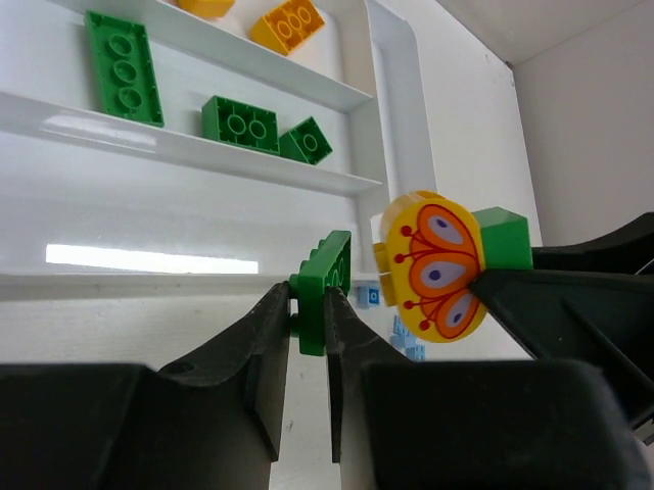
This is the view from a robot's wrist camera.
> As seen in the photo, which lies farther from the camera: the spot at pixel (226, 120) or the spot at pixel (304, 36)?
the spot at pixel (304, 36)
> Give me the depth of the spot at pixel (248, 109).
about 26.6cm
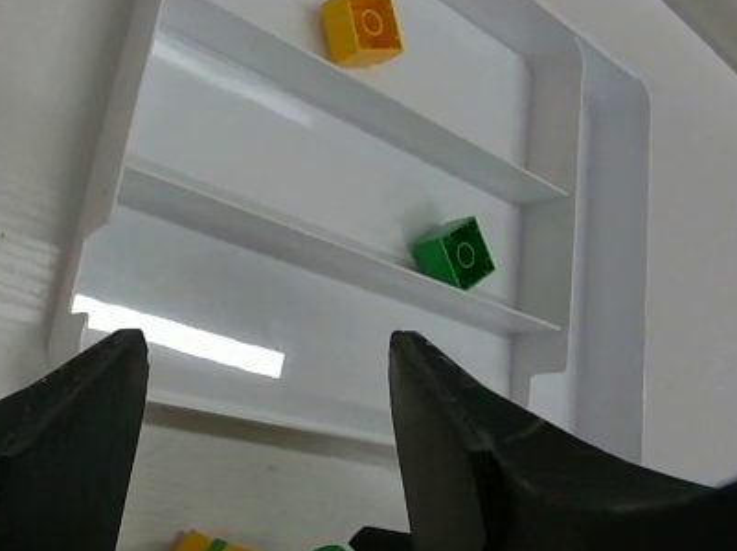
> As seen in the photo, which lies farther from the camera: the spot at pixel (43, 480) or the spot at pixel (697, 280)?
the spot at pixel (697, 280)
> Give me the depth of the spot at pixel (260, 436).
about 31.0cm
